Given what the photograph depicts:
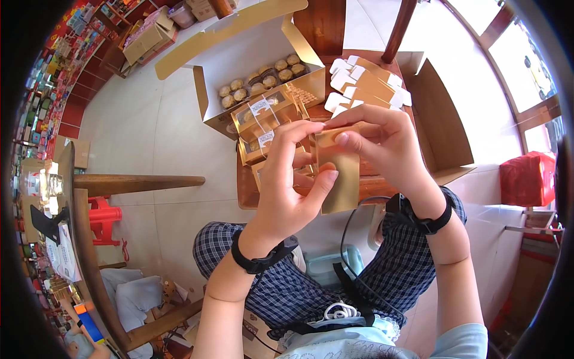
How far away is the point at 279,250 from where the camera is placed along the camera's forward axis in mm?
267

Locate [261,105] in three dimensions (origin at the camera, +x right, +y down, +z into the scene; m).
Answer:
(-0.042, -0.113, 0.254)

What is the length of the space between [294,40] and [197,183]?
32.34 inches

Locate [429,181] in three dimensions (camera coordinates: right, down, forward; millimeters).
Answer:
(148, 0, 152)

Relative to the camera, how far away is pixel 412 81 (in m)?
0.671

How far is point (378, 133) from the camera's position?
0.188 metres

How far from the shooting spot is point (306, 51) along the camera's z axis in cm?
25.4

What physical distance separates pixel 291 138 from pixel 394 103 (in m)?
0.340

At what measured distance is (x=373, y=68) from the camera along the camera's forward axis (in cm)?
35.3

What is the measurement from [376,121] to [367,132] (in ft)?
0.140

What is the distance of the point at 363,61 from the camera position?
1.180 feet

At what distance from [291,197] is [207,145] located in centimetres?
89.8

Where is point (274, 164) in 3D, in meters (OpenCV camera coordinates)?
(-0.014, -0.016, 0.168)

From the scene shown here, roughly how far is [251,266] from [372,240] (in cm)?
60.6

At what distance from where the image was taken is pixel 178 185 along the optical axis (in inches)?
28.92

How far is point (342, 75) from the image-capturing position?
14.35 inches

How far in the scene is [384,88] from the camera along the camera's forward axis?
347 mm

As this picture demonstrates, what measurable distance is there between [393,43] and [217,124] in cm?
45.0
